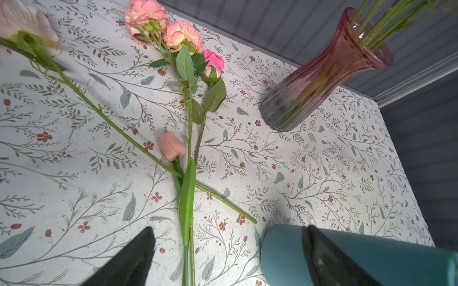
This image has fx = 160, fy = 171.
<question>how far to the stem at (202, 125) from the fingertips
Answer in a sentence.</question>
<answer>Measured at the fingertips, my distance to the stem at (202, 125) is 0.233 m.</answer>
<question>Is the gripper lined up with the vase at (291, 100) to within 0.051 m?</question>
<answer>No</answer>
<question>Along the line the hand is pointing, how far ahead of the fingertips does the vase lie? Answer in a sentence.</question>
<answer>The vase lies ahead of the gripper tips, along the gripper axis, by 0.251 m.</answer>
